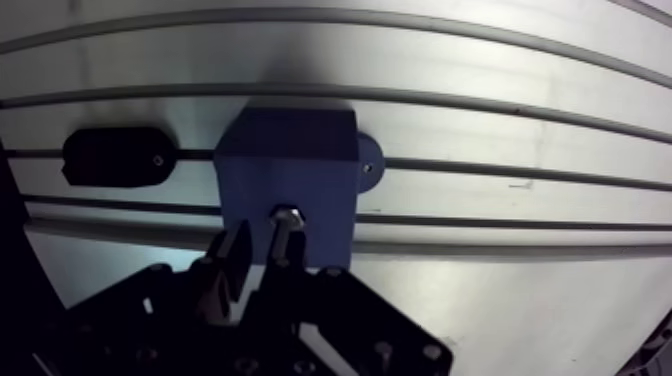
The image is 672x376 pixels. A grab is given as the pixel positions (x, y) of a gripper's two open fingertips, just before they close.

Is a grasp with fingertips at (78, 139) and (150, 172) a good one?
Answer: No

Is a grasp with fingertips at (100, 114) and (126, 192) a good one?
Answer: Yes

